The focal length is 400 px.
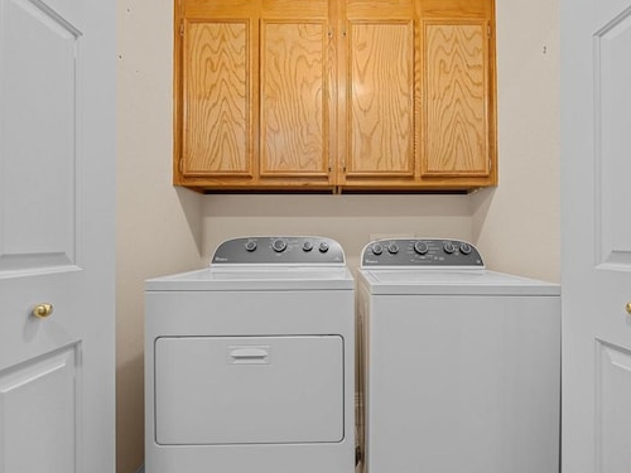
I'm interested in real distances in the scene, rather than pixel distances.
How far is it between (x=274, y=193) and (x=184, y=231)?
1.73 feet

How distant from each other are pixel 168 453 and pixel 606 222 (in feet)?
4.68

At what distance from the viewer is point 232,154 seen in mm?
2000

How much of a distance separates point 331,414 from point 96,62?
1.21 metres

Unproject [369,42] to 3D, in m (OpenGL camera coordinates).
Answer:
(0.27, 0.97, -1.97)

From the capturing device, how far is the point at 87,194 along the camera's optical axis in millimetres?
975

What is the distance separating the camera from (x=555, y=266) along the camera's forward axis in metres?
1.41

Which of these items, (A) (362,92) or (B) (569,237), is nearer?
(B) (569,237)

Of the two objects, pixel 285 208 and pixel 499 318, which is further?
pixel 285 208

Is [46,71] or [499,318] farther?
[499,318]

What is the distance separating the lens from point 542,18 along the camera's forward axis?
59.9 inches

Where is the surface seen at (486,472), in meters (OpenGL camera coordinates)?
(0.54, -0.75, -1.23)

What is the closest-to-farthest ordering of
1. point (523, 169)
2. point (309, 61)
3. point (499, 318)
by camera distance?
point (499, 318), point (523, 169), point (309, 61)

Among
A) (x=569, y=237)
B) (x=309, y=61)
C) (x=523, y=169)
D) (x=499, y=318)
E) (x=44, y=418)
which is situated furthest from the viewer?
(x=309, y=61)

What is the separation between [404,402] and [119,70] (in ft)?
5.15

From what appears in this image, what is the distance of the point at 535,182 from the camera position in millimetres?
1576

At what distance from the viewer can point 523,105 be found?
1.67m

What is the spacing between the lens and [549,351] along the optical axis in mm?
1224

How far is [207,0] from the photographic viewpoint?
201 centimetres

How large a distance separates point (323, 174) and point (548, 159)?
39.1 inches

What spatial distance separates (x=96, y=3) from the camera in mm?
1018

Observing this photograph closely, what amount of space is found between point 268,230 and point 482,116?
129 cm

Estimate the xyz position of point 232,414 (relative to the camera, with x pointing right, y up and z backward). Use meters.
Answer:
(-0.27, -0.58, -1.31)
